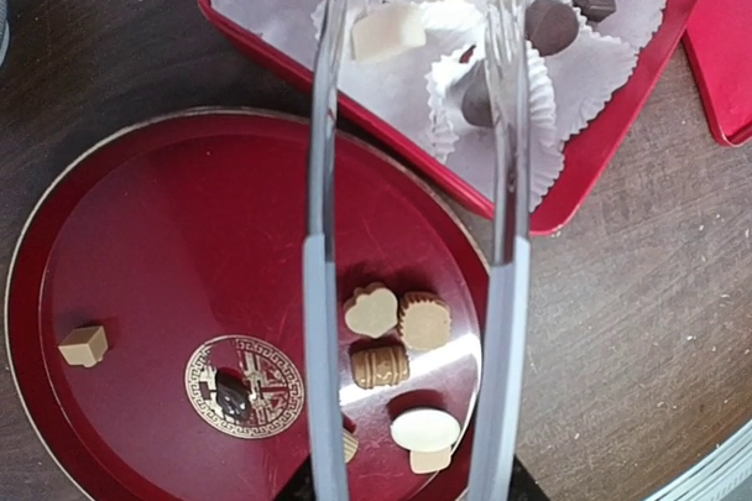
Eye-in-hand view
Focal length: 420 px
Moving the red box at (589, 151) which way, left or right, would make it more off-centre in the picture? right
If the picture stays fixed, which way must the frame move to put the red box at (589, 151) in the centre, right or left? right
